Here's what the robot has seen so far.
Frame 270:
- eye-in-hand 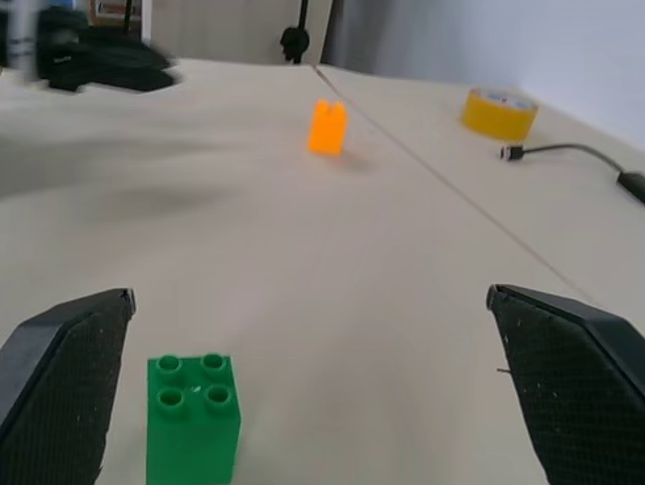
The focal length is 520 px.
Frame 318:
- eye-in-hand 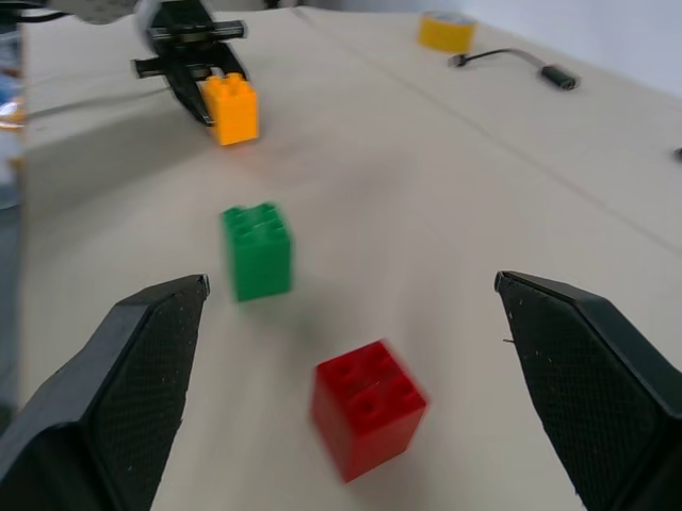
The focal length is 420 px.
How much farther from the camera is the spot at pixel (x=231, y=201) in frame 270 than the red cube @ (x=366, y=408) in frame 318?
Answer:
23.0 centimeters
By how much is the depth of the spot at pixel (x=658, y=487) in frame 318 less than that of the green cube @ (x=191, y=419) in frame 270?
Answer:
10.9 centimeters
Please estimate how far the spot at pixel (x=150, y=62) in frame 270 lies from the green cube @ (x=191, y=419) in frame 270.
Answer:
28.7 centimeters
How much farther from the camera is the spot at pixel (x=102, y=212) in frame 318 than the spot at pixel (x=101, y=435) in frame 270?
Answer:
18.0 centimeters
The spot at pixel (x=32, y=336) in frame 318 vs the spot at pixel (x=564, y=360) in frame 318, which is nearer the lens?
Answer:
the spot at pixel (x=564, y=360) in frame 318
